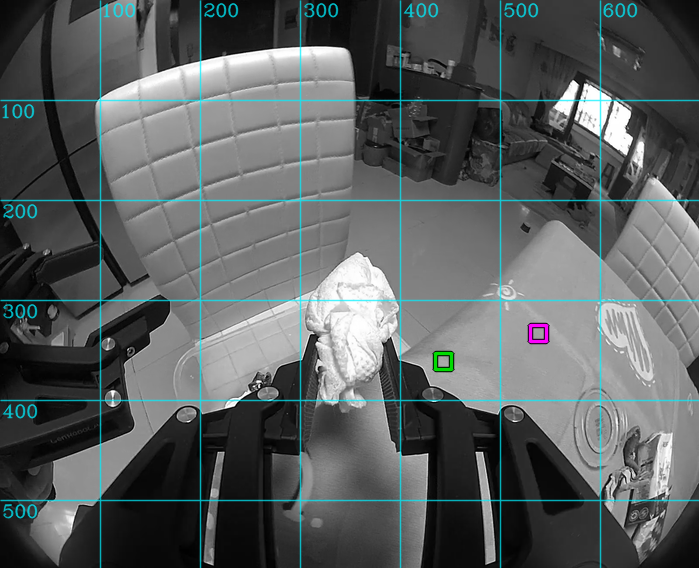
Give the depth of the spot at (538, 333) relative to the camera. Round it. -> 22 cm.
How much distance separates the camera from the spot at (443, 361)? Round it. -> 20 cm.
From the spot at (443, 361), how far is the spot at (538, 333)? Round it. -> 12 cm.
